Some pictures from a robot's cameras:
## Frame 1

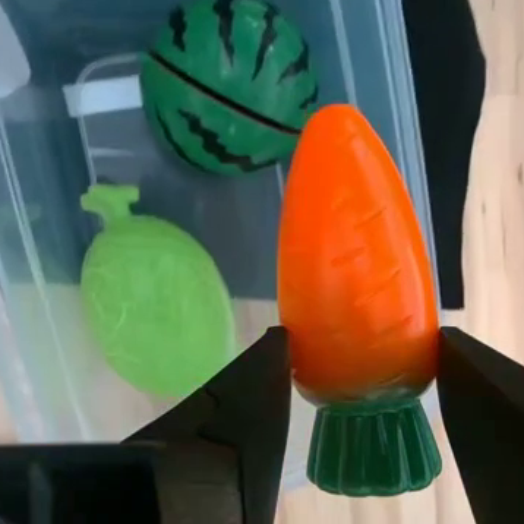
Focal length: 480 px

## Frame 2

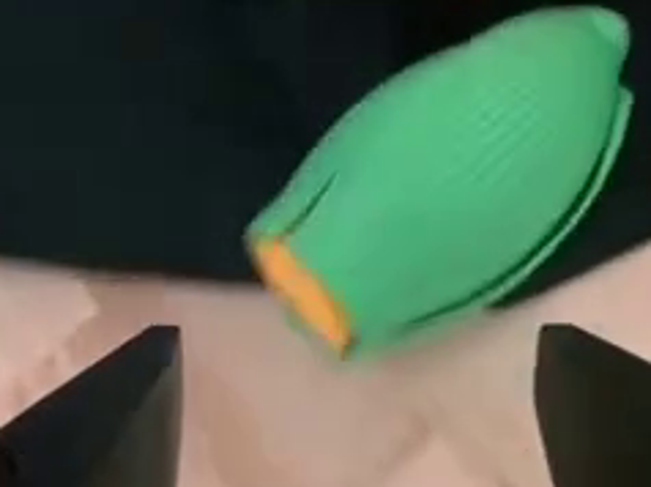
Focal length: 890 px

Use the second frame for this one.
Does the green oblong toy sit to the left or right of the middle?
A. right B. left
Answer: A
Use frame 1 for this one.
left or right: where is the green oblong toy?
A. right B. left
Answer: B
